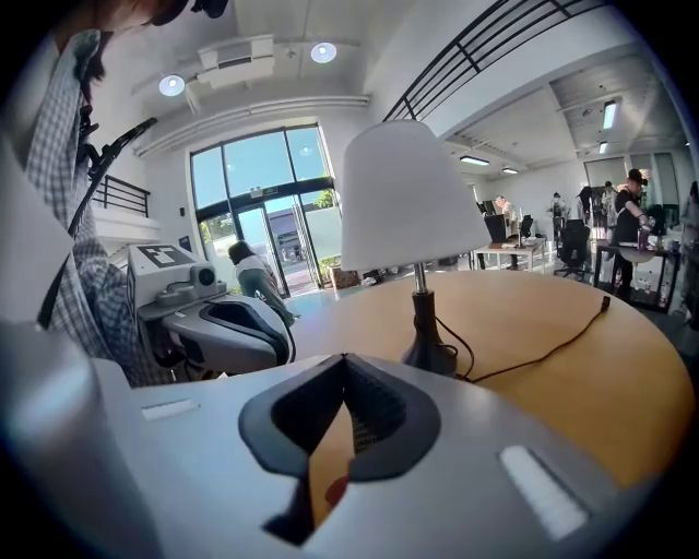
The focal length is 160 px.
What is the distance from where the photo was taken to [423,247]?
12.7 cm

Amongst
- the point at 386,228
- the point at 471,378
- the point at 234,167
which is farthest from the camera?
the point at 234,167

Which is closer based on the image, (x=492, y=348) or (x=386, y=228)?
(x=386, y=228)

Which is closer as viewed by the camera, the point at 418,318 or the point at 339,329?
the point at 418,318

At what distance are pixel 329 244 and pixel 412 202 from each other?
387.1cm

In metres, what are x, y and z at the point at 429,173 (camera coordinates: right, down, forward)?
(0.074, -0.092, 0.125)

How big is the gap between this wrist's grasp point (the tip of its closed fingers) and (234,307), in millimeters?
110

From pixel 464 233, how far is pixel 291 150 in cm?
458.9

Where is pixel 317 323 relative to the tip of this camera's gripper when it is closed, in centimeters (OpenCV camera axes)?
(-9.0, 10.6, 41.3)

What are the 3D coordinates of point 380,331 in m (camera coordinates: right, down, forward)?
(0.083, 0.139, 0.390)

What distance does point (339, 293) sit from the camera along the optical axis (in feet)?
10.969

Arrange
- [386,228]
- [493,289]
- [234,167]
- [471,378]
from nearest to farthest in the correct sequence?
[386,228]
[471,378]
[493,289]
[234,167]

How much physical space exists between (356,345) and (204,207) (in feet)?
15.089

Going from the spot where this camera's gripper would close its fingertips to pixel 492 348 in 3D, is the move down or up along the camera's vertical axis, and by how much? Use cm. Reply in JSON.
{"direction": "down", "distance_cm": 7.6}

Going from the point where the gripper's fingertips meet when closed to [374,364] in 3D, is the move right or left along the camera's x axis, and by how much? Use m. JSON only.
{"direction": "right", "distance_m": 0.023}

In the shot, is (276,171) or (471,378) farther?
(276,171)

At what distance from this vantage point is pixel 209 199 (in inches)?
117.55

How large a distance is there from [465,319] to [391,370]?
0.354 metres

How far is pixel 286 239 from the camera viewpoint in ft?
12.205

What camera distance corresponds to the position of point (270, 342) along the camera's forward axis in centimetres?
10.2

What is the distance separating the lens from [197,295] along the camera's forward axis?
0.422 ft

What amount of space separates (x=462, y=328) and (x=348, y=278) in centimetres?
339.6

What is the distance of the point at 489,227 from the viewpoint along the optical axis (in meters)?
2.159

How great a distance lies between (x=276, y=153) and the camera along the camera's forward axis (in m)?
3.237

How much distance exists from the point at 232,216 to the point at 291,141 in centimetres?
230.9

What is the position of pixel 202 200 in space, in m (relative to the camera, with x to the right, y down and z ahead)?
(-3.393, -1.759, 2.938)

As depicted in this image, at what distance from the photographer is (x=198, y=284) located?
0.432ft
